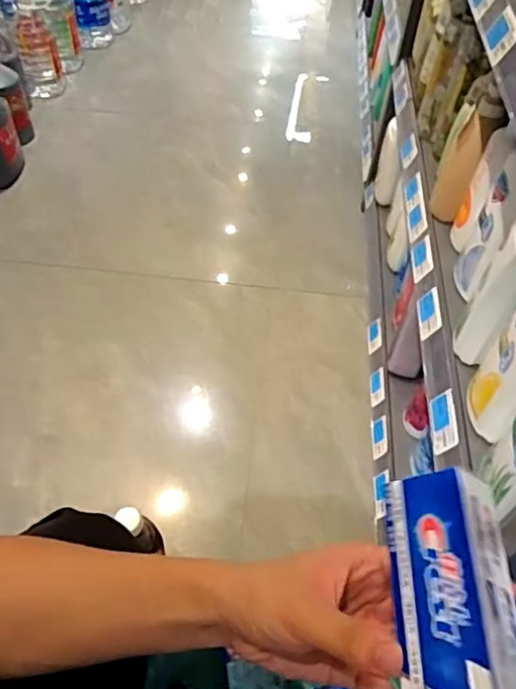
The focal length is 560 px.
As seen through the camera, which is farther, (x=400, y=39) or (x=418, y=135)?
(x=400, y=39)

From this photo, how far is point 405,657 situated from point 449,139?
90.0cm

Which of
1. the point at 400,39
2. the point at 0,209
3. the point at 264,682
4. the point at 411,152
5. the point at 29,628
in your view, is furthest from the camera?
the point at 0,209

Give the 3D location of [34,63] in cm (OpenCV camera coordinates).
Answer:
(-78.0, -97.4, 191.6)

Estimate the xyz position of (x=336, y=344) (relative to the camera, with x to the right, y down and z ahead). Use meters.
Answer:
(0.171, 0.002, 1.257)

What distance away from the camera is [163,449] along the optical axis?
3.738ft

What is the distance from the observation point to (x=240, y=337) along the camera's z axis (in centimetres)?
131.1

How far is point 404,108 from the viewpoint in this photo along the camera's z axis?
1.209 metres

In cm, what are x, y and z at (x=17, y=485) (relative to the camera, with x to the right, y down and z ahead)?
(-48.0, 28.1, 108.5)

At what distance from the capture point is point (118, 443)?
1141 millimetres

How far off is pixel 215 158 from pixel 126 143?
0.333 metres

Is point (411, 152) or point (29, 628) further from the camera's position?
point (411, 152)

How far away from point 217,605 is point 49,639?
0.425 ft

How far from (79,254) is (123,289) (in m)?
0.168

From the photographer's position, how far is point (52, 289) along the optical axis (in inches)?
55.32

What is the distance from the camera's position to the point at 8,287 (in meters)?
1.413

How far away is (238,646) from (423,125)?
986mm

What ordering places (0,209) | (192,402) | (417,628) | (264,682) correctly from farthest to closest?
(0,209) > (192,402) > (264,682) > (417,628)

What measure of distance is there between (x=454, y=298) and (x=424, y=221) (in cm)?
19.8

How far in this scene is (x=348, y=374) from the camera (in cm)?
120.8

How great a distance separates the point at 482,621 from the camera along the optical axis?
0.267 m

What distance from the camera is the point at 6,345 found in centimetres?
128.1

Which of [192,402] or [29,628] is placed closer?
[29,628]
